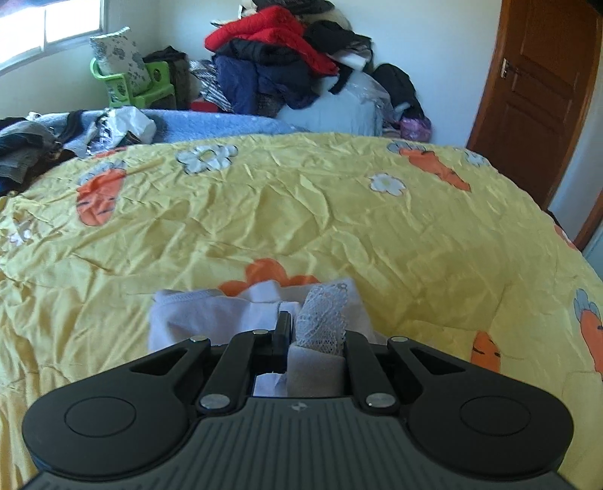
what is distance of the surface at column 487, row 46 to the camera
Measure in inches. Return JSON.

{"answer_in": 44.3}

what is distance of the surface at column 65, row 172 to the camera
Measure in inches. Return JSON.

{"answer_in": 15.1}

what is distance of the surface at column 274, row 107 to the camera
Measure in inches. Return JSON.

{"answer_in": 47.8}

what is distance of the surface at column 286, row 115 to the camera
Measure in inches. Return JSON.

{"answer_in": 51.3}

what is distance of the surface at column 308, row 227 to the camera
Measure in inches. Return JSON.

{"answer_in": 12.4}

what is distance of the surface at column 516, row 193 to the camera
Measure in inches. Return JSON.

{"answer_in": 17.8}

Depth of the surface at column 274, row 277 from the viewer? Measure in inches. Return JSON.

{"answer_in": 10.0}

